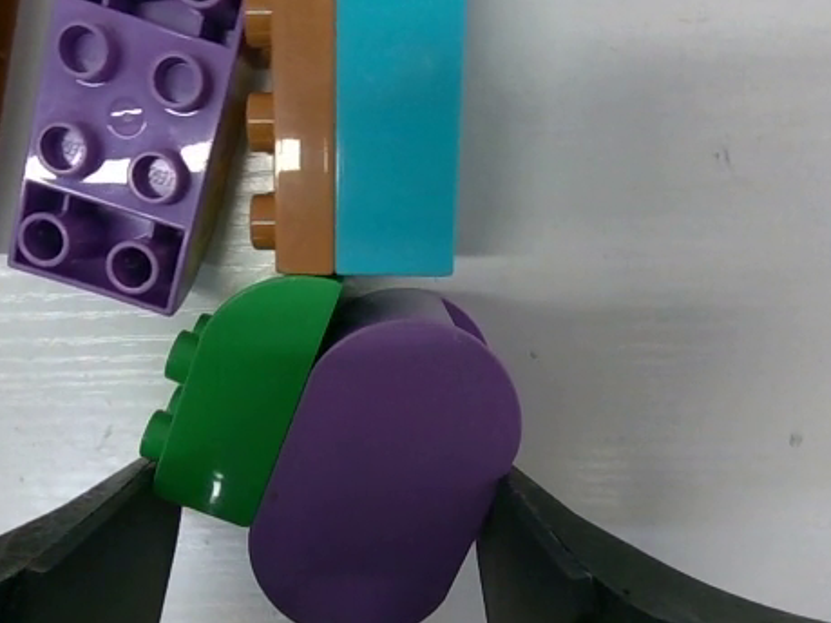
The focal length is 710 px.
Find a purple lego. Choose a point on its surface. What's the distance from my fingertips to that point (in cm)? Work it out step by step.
Where the fingertips would meet: at (324, 470), depth ≈ 14.9 cm
Purple lego: at (402, 439), depth ≈ 12.1 cm
Ahead = object depth - fingertip depth = 12.1 - 14.9 = -2.8 cm
Right of the fingertips ≈ 1.4 cm
Down from the fingertips ≈ -0.9 cm
Straight-line distance = √(ahead² + right² + down²) = √((-2.8)² + 1.4² + (-0.9)²) = 3.3 cm
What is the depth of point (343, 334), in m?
0.118
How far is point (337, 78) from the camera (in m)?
0.106
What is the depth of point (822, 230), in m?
0.139
